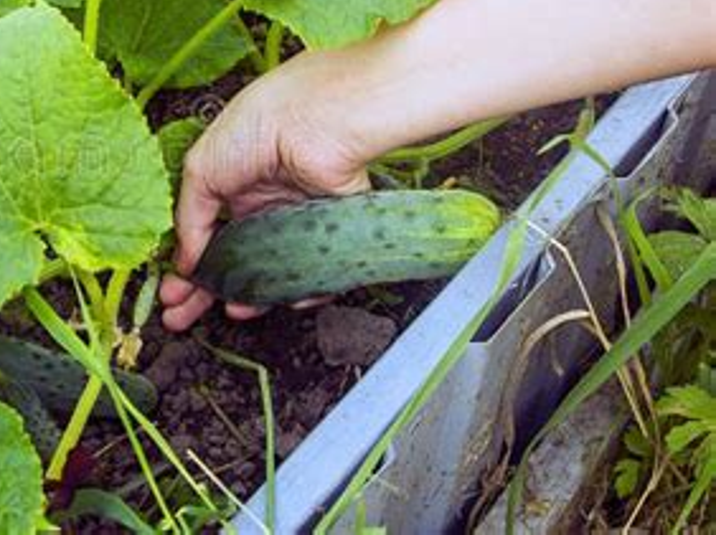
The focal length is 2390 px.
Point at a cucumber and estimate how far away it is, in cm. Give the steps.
Position in the image: (346, 244)
Edge pixels: (194, 272), (498, 216)
Apparent size = sqrt((498 - 194)^2 + (272 - 216)^2) = 309 px
Physical size: about 14.6 cm
Depth = focal length * physical size / apparent size = 2390 * 14.6 / 309 = 112.9 cm
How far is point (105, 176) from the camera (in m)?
0.98
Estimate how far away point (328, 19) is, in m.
1.05
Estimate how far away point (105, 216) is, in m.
0.99
